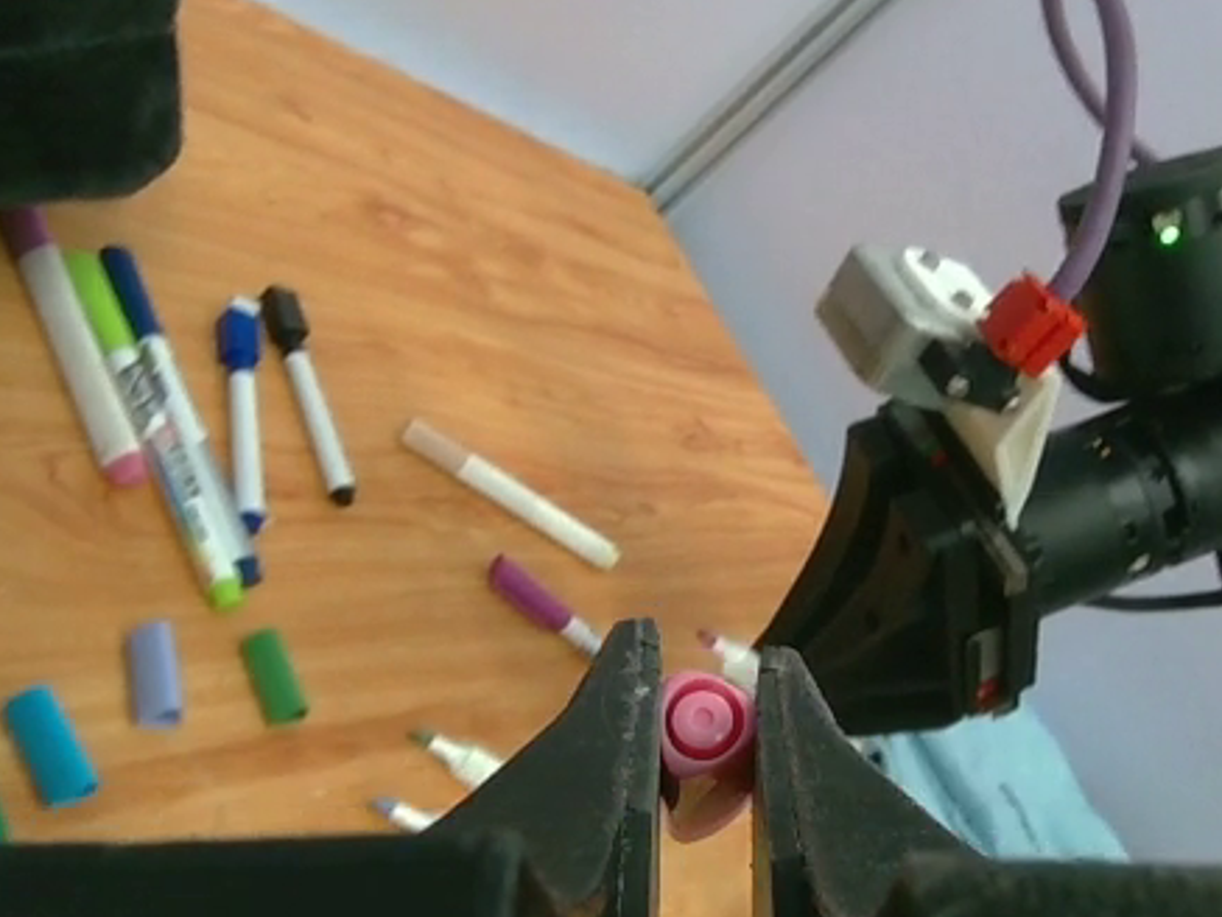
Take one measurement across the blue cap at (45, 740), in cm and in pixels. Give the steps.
True span ≈ 3.2 cm
Opposite edges: (22, 693), (77, 803)
Apparent span = √((77 - 22)² + (803 - 693)²) = 123 px
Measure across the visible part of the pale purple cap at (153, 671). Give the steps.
True span ≈ 3.2 cm
Opposite edges: (150, 621), (158, 727)
Apparent span = √((158 - 150)² + (727 - 621)²) = 106 px
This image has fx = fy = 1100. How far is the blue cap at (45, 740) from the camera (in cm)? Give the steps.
Depth = focal length · true span / apparent span = 1100 · 3.2 / 123 = 28.6 cm
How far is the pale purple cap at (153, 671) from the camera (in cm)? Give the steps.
Depth = focal length · true span / apparent span = 1100 · 3.2 / 106 = 33.2 cm
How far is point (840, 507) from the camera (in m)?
0.355
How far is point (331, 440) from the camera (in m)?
0.427
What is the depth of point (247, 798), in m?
0.319
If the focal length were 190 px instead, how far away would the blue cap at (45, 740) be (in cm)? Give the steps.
Depth = focal length · true span / apparent span = 190 · 3.2 / 123 = 4.9 cm
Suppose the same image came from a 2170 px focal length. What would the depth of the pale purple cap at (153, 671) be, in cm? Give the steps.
Depth = focal length · true span / apparent span = 2170 · 3.2 / 106 = 65.5 cm
